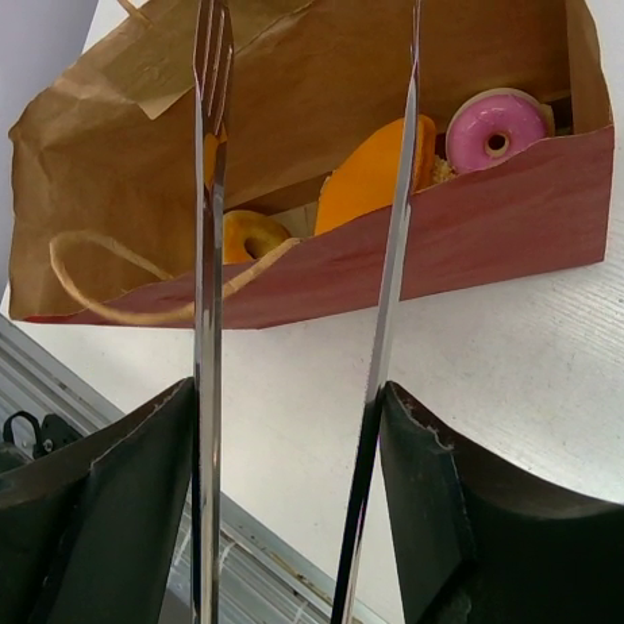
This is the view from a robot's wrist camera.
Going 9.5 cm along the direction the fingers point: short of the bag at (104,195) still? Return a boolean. True
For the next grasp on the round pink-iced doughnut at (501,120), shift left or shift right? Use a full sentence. The lateral correction needed for the round pink-iced doughnut at (501,120) is to the right.
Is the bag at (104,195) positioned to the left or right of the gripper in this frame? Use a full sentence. To center on the bag at (104,195), the arm must translate left.
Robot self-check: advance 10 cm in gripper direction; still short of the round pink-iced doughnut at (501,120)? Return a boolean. True
